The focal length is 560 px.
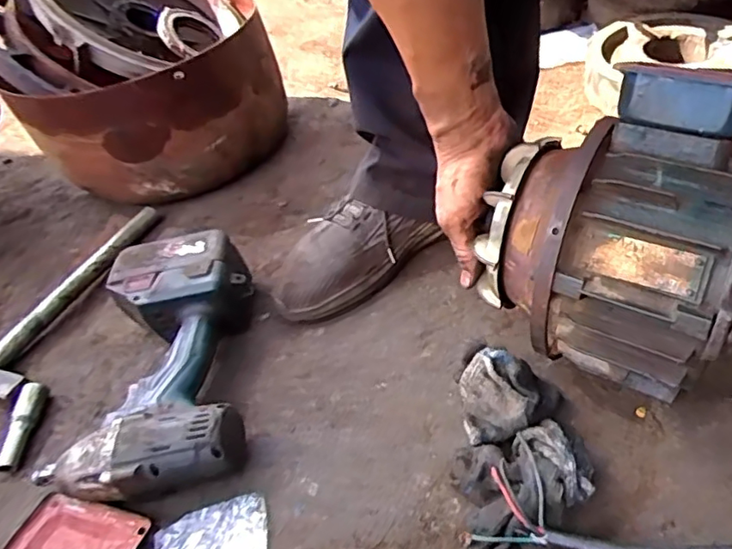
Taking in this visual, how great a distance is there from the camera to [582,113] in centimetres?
75.9

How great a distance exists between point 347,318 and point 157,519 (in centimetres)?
22.7

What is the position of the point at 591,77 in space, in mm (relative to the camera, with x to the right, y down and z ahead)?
(320, -280, 748)

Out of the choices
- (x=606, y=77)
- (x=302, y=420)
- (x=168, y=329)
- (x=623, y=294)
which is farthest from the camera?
(x=606, y=77)

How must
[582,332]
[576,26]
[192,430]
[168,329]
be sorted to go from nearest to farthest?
[582,332] < [192,430] < [168,329] < [576,26]

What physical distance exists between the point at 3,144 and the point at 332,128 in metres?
0.479

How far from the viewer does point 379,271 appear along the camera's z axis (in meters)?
0.598

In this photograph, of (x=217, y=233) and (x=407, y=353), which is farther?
(x=217, y=233)

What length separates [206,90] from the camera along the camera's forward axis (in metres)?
0.696

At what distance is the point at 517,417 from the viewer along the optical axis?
417mm

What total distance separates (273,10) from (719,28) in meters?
0.843

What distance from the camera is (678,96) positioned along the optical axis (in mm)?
338

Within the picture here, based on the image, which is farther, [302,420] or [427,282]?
[427,282]

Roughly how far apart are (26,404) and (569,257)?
1.653 feet

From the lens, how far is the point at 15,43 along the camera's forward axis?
0.679 m

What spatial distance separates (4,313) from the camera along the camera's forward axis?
71.0 centimetres

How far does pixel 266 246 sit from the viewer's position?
0.704m

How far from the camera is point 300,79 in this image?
979 millimetres

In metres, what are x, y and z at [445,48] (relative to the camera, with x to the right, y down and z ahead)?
(0.056, -0.157, 0.383)

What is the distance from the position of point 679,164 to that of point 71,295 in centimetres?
63.4

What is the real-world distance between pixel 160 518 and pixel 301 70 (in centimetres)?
75.2

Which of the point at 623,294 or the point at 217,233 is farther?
the point at 217,233

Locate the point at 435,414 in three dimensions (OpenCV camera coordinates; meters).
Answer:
(0.062, 0.120, 0.485)
